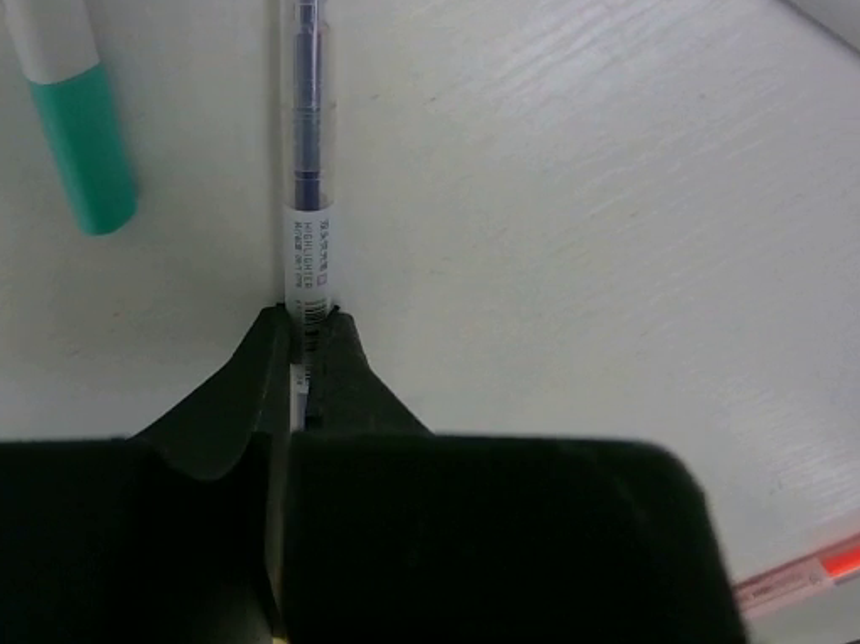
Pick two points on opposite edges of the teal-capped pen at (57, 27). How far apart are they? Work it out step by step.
True span ≈ 1.3 cm
Edge pixels: (12, 40), (89, 19)
Span in pixels = √((89 − 12)² + (40 − 19)²) = 80 px
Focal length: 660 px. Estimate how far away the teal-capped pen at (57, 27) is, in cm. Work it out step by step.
Depth = focal length × true span ÷ span in pixels = 660 × 1.3 ÷ 80 = 10.7 cm
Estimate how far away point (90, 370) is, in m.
0.15
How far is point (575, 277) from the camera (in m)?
0.15
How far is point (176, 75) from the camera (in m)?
0.12
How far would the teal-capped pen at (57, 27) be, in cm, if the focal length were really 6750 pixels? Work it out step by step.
Depth = focal length × true span ÷ span in pixels = 6750 × 1.3 ÷ 80 = 109.7 cm
